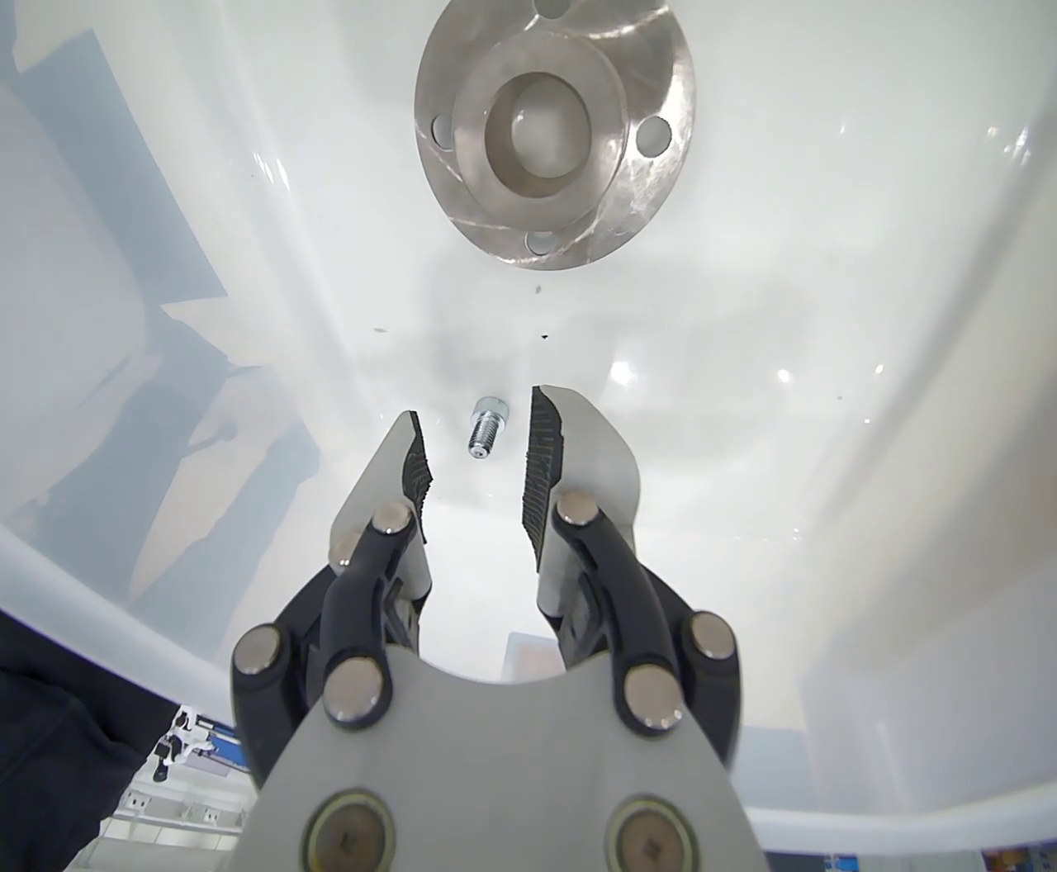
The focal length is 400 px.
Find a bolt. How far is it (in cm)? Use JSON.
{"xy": [483, 432], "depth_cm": 13.3}
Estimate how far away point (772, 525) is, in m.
0.158
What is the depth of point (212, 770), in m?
4.109
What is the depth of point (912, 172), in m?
0.074
